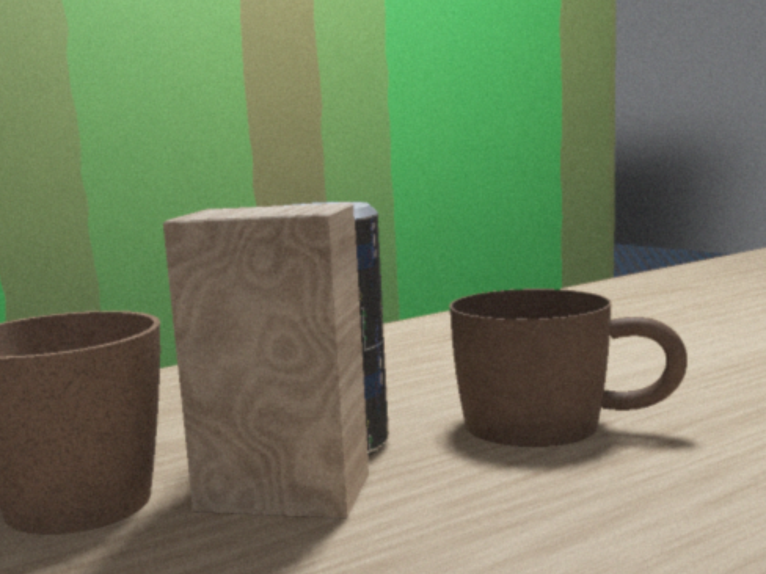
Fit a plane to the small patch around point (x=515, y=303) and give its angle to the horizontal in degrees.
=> 89 degrees
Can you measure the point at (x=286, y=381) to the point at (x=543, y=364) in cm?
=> 13 cm
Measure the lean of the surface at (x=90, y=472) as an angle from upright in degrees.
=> 10 degrees
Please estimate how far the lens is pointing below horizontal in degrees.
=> 10 degrees
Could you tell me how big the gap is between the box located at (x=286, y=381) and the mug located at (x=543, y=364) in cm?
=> 7 cm
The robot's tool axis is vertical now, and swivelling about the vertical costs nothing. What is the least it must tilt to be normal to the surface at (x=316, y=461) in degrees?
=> 90 degrees
